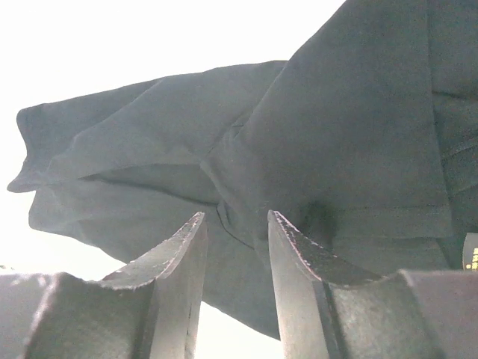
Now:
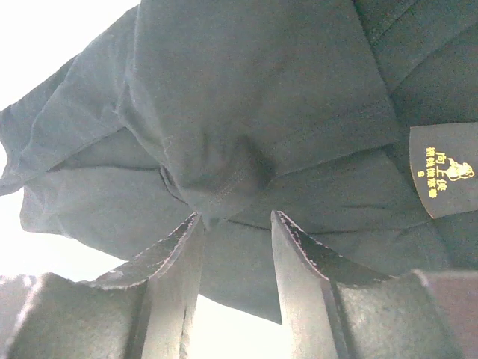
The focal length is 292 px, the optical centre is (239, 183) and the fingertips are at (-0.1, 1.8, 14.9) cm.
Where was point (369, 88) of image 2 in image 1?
[433, 192]
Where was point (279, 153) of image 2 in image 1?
[345, 220]
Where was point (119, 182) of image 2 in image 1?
[164, 207]
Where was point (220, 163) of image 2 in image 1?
[296, 221]
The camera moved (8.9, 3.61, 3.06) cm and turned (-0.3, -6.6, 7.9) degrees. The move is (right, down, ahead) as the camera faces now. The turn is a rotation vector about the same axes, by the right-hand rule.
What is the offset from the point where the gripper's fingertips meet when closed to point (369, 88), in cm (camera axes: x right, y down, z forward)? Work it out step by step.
Same point in image 1: (433, 192)
Lens distortion: small
Without the rotation = (433, 192) rotated by (0.3, 6.6, -7.9) degrees = (485, 160)
Shift in x = 485 - 369 = 116 px
Pixels from centre = 485 - 239 = 246 px
Depth = (focal length * move right - pixels from centre * move ahead) / shift = (292 * 8.9 - 246 * 3.06) / 116 = (2598.8 - 752.76) / 116 = 1846.04 / 116 = 15.9 cm
Right of the camera = (x - centre x) * depth / focal length = (369 - 239) * 15.9 / 292 = 7.1 cm
Down from the camera = (y - centre y) * depth / focal length = (88 - 183) * 15.9 / 292 = -5.2 cm
Offset = (right, down, depth) - fingertips = (7.1, -5.2, 15.9) - (-0.1, 1.8, 14.9) = (7.2, -7.0, 1.0) cm
Would the fingertips close on that exact spot? no
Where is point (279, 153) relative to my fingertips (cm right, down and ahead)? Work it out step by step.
Same point in image 1: (345, 220)
Lens distortion: small
Without the rotation = (345, 220) rotated by (0.3, 6.6, -7.9) degrees = (389, 202)
Shift in x = 389 - 279 = 110 px
Pixels from centre = 389 - 239 = 150 px
Depth = (focal length * move right - pixels from centre * move ahead) / shift = (292 * 8.9 - 150 * 3.06) / 110 = (2598.8 - 459) / 110 = 2139.8 / 110 = 19.5 cm
Right of the camera = (x - centre x) * depth / focal length = (279 - 239) * 19.5 / 292 = 2.7 cm
Down from the camera = (y - centre y) * depth / focal length = (153 - 183) * 19.5 / 292 = -2.0 cm
Offset = (right, down, depth) - fingertips = (2.7, -2.0, 19.5) - (-0.1, 1.8, 14.9) = (2.8, -3.8, 4.6) cm
Would the fingertips close on that exact spot? no
